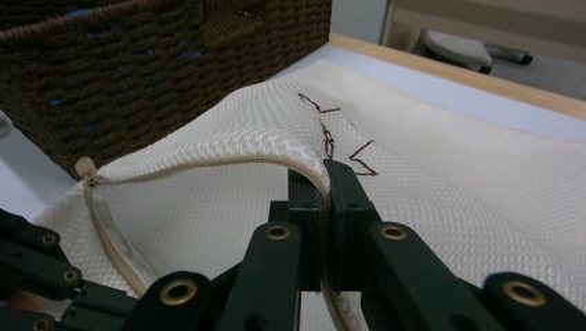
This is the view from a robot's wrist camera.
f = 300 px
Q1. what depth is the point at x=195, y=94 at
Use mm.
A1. 288 mm

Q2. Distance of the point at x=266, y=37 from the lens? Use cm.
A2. 33.3 cm

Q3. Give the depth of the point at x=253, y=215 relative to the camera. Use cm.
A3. 21.9 cm

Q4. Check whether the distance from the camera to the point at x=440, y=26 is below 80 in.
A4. Yes

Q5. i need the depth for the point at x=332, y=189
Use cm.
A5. 8.8 cm

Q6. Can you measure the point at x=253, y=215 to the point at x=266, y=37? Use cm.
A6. 21.1 cm

